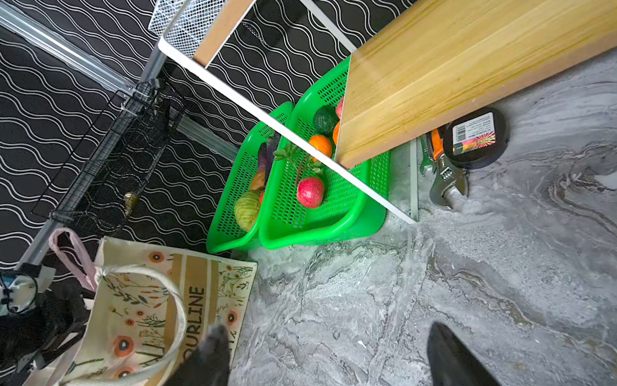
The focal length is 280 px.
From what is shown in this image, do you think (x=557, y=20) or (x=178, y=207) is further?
(x=178, y=207)

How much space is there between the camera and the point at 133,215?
0.777 m

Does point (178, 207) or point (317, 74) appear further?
point (178, 207)

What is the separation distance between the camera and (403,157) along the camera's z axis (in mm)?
471

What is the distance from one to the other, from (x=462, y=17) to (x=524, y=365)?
31.1 centimetres

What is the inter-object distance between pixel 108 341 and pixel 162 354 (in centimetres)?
8.5

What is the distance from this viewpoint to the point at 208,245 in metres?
0.739

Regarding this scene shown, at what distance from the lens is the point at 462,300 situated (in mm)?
312

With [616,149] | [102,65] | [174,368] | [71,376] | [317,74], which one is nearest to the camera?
[616,149]

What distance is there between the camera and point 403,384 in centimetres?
32.7

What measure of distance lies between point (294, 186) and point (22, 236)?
0.565 m

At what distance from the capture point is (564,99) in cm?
30.8

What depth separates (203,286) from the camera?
0.611m

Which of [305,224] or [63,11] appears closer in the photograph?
[305,224]

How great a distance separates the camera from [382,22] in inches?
20.76

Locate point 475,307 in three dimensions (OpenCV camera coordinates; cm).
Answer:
(18.2, 11.6, 29.8)

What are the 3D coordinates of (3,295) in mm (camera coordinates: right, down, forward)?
(-459, 144, 471)

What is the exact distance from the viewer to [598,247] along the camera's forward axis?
239 mm

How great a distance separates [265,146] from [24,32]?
24.13 inches

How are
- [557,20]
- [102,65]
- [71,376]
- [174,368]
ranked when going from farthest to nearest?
[102,65], [174,368], [71,376], [557,20]

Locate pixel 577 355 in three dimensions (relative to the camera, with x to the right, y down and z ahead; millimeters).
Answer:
(225, 127, 226)

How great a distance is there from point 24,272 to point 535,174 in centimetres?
76.0

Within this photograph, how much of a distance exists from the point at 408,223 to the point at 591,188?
20.5cm
